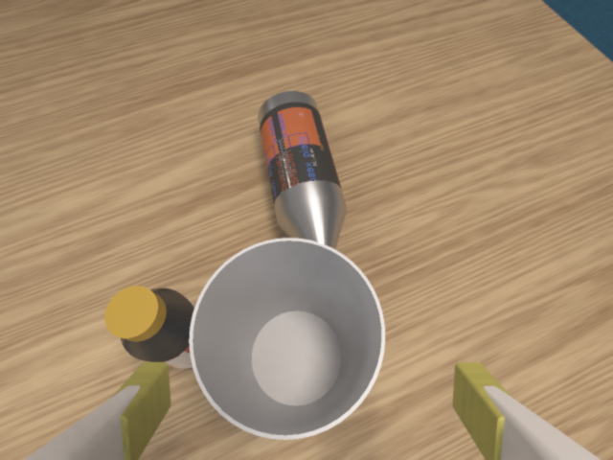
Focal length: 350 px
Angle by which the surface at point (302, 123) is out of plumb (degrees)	77 deg
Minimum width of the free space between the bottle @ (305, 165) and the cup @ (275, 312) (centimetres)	2 centimeters
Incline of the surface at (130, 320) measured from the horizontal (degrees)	0 deg
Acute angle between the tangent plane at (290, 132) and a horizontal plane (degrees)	9 deg
